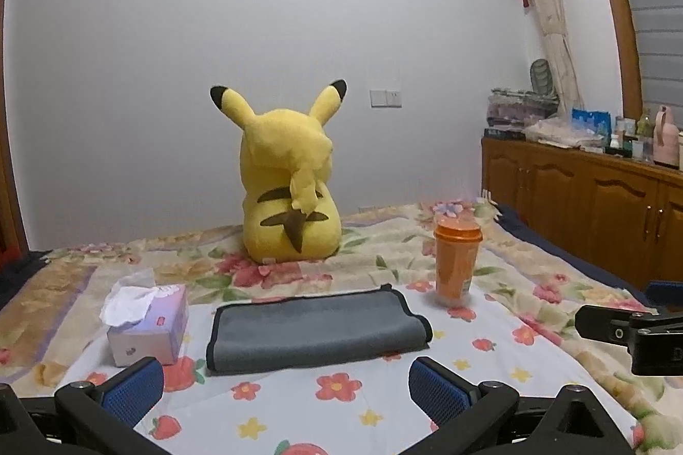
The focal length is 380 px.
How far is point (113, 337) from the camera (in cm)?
47.6
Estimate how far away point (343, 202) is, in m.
1.97
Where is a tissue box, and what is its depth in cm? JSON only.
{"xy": [150, 328], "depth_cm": 48.2}
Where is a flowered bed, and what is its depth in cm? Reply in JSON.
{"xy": [542, 271], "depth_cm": 75.3}
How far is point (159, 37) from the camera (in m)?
1.53
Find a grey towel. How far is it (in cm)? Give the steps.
Pixel: (316, 335)
Opposite edges: (208, 343), (424, 317)
Size in the image = sqrt((424 - 208)^2 + (343 - 317)^2) = 218 px
Actual size ≈ 30.5 cm
Distance = focal length * actual size / size in the image = 380 * 30.5 / 218 = 53.2 cm
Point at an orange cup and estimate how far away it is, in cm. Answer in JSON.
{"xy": [456, 261], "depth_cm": 57.7}
